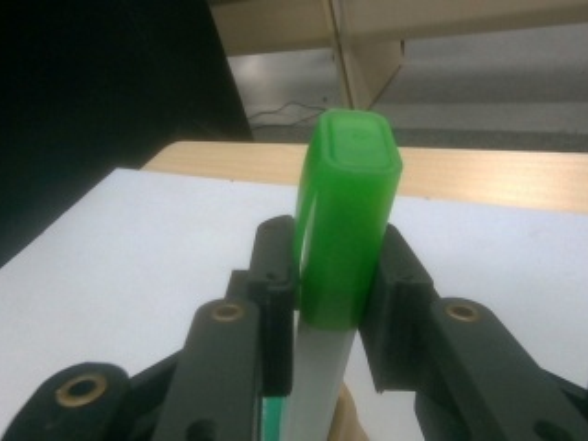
Question: What is the direct line distance between the surface at (361, 241) and the green-capped marker seen at (346, 228)?
Answer: The distance is about 0.004 meters.

Question: Which is nearer to the camera, would you say: the green-capped marker seen at (346, 228) or the surface at (502, 254)?
Answer: The green-capped marker seen at (346, 228) is in front.

Question: From where this photo was taken, how far away is the surface at (107, 111)?
Answer: Its depth is about 0.846 meters.

Question: Tell me if the surface at (210, 298) is beyond 0.5 meters from the camera.
Answer: no

Question: How much distance separates the camera from the surface at (135, 48)?
Answer: Approximately 0.913 meters.

Question: Identify whichever of the surface at (421, 219) and the surface at (361, 241) lies farther from the camera.
Answer: The surface at (421, 219) is more distant.

